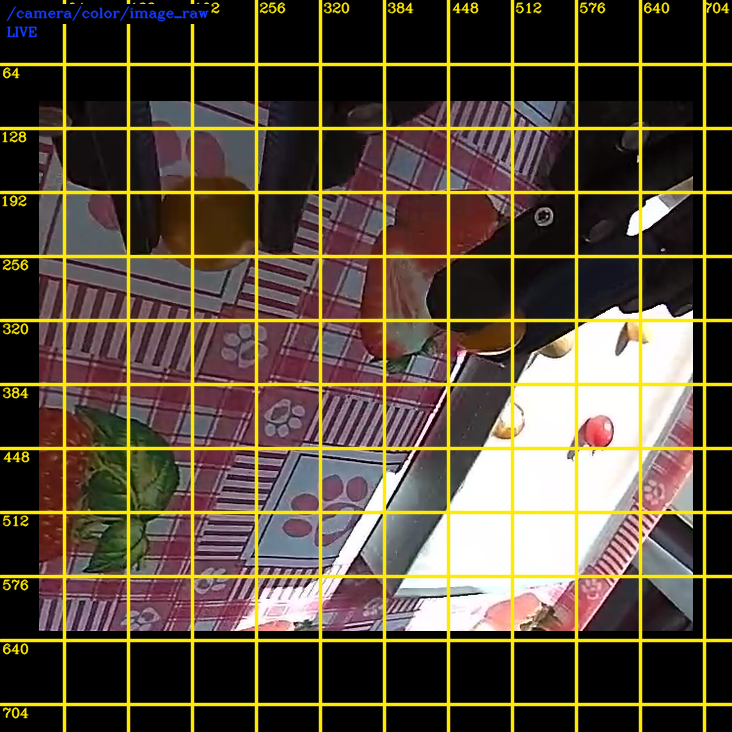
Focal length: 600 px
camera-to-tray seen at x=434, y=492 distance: 29.0 cm.
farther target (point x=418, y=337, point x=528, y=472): Point x=528, y=472.
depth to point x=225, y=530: 25.9 cm.
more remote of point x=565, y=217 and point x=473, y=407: Point x=473, y=407.
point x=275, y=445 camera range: 25.1 cm.
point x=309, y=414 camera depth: 25.3 cm.
